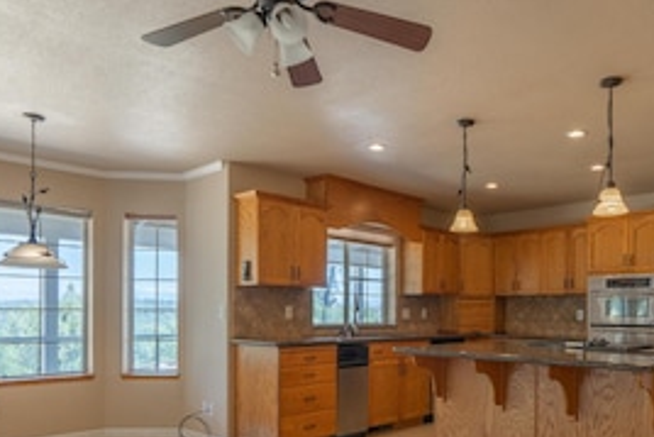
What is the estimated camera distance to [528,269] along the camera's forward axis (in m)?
6.81

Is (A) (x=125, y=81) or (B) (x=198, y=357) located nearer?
(A) (x=125, y=81)

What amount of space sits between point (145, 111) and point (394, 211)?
10.4 feet

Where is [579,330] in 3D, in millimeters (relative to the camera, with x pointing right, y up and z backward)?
(3263, -1460, -6579)

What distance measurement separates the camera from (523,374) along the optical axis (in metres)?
3.52

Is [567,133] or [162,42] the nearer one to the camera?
[162,42]

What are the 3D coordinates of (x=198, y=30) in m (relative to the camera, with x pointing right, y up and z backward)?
(-0.45, 0.68, -2.32)

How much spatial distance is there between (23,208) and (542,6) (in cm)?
486

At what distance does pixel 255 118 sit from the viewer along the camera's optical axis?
422 centimetres

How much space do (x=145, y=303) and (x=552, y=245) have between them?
186 inches

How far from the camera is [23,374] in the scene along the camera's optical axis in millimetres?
5375

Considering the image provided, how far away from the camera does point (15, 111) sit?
4340 millimetres

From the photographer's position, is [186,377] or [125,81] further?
[186,377]

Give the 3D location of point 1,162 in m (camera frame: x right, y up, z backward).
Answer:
(-2.79, 0.41, -5.44)

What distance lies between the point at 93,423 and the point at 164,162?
266 cm

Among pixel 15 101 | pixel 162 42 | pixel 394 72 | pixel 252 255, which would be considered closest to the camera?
pixel 162 42

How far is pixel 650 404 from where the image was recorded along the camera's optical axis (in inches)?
113

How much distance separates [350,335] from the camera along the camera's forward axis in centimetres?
609

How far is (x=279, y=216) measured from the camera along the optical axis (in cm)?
543

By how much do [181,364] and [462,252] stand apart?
3750mm

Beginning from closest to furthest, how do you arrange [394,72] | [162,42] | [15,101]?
[162,42] < [394,72] < [15,101]

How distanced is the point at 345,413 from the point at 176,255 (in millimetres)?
2362

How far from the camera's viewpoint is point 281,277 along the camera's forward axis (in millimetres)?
5356
